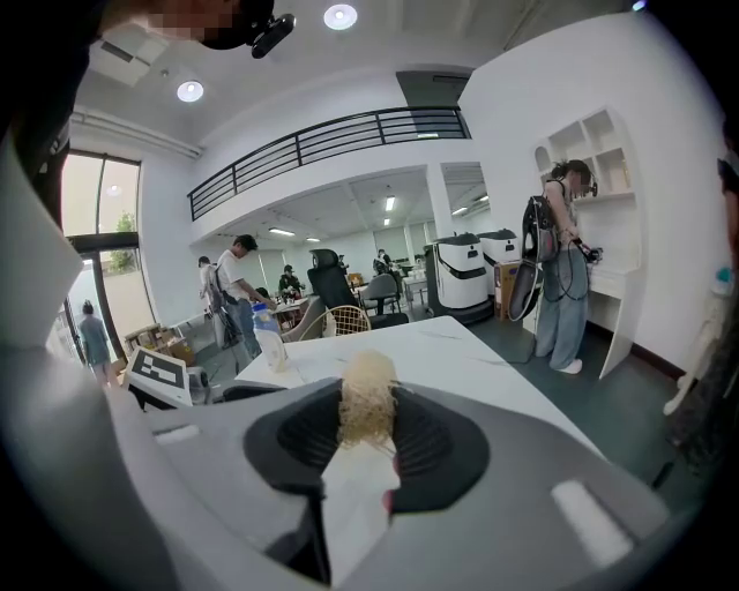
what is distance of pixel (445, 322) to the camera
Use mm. 547 mm.
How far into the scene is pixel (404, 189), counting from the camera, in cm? 384.2 cm.
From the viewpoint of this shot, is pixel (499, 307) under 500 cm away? Yes.
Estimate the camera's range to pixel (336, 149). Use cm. 250.5 cm.
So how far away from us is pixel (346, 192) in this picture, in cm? 322.7 cm.
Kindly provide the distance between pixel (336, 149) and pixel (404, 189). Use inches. 77.0 in.
